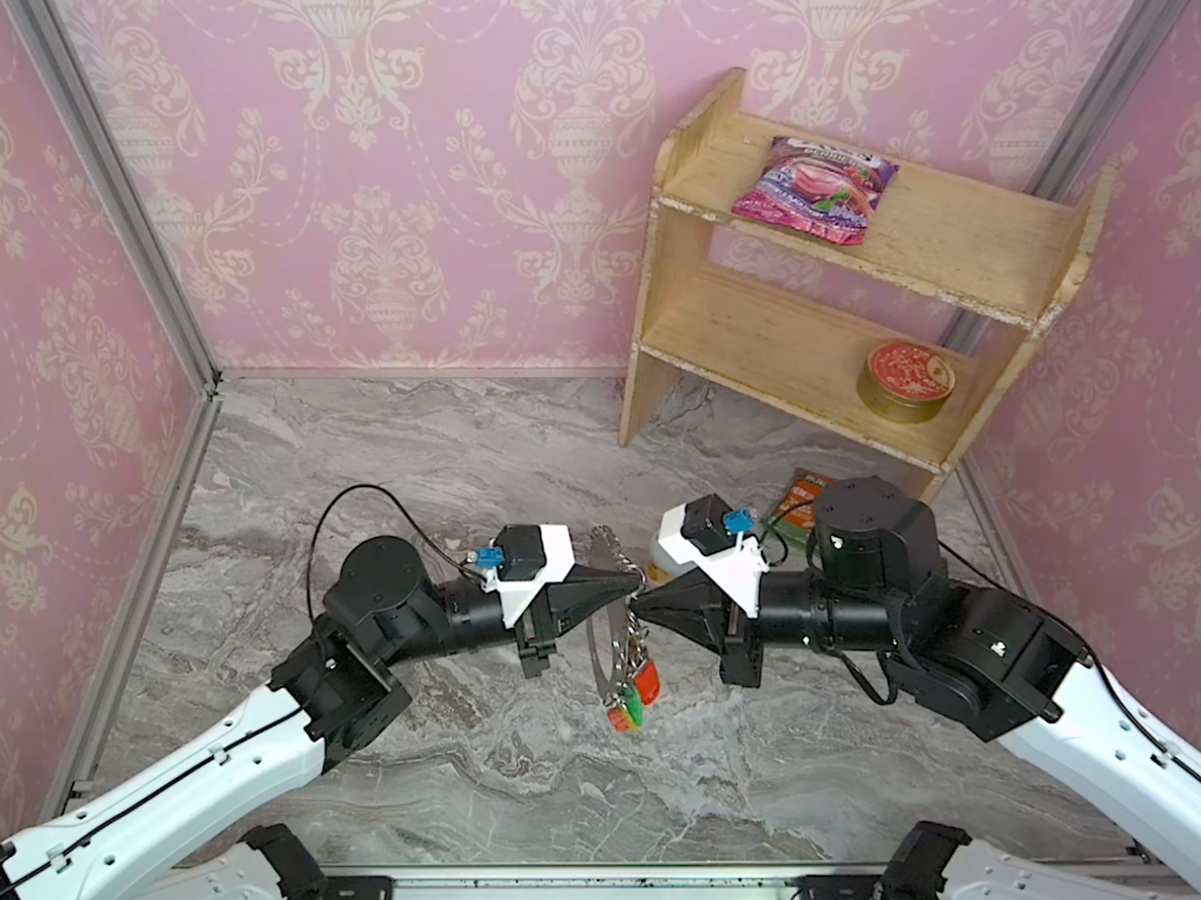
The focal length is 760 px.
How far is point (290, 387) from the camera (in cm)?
122.0
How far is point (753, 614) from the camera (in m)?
0.552
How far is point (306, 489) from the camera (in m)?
1.095
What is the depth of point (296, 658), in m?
0.557
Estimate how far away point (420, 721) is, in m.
0.878
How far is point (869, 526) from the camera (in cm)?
47.7
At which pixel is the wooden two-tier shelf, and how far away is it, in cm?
(909, 401), 86.3 cm
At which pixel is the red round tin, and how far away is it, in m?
(903, 383), 0.873 m
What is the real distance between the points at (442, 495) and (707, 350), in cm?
41.3
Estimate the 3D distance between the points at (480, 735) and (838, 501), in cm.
53.3
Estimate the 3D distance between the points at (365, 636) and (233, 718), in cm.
10.4
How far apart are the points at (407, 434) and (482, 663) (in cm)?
39.0
